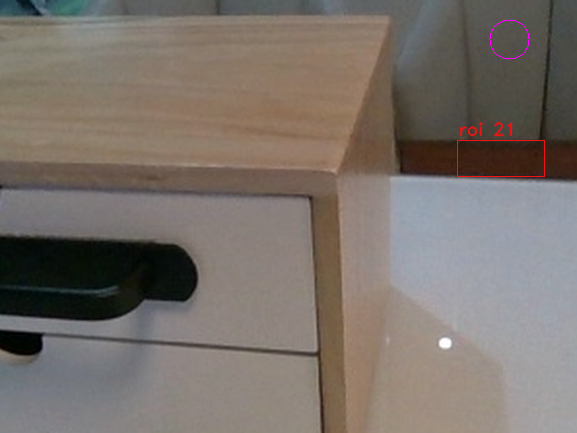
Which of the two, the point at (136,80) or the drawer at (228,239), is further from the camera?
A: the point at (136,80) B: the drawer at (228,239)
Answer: A
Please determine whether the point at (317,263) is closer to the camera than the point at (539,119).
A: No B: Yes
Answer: B
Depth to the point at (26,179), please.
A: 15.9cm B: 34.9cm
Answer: B
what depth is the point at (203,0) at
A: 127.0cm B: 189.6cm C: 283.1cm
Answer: A
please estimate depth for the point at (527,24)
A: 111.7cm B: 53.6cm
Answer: A
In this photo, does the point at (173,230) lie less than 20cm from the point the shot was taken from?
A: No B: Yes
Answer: A
